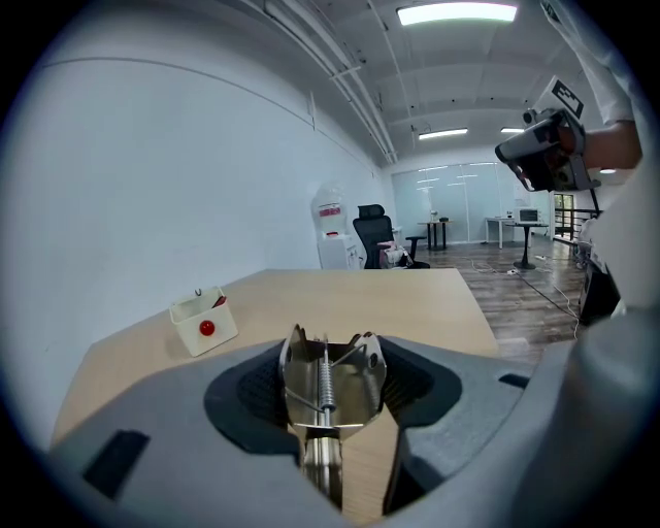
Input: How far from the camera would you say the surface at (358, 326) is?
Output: Around 30.4 centimeters.
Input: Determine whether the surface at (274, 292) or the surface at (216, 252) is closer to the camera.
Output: The surface at (274, 292).
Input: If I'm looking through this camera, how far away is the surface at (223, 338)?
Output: Around 27.8 centimeters.
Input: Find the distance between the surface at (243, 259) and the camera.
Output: Around 86.0 centimeters.
